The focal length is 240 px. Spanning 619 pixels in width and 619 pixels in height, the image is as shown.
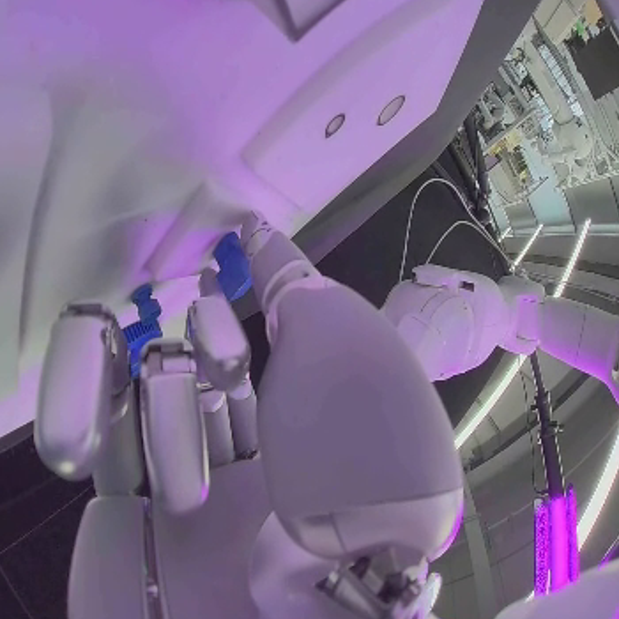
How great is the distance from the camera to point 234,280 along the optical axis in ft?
0.409

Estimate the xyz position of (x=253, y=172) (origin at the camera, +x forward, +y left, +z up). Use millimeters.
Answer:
(106, 26, 54)

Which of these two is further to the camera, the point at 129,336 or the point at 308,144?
the point at 129,336

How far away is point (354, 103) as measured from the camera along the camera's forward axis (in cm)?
10.0

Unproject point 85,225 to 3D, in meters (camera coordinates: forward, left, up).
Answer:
(0.054, 0.073, 0.023)

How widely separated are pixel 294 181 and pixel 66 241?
11.4 cm

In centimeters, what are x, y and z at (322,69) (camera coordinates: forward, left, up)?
(7.6, -0.8, 7.5)

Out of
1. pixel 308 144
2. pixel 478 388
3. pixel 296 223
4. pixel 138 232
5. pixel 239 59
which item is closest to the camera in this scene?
pixel 239 59

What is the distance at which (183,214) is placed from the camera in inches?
3.66

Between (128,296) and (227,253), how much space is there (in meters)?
0.062

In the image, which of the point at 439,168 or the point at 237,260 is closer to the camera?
the point at 237,260

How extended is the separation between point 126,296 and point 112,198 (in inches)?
2.70

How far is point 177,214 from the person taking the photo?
91mm

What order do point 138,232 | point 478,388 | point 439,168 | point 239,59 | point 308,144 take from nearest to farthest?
point 239,59, point 138,232, point 308,144, point 439,168, point 478,388

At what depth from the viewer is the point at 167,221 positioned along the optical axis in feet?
0.294

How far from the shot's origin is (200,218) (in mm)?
97

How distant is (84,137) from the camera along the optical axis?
3.5 cm

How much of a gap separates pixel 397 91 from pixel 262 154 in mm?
89

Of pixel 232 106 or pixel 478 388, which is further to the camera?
pixel 478 388

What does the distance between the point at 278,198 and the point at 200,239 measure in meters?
0.060

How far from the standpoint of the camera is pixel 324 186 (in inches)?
6.96

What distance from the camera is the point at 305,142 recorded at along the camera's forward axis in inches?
4.08

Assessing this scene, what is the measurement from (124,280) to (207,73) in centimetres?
9.0
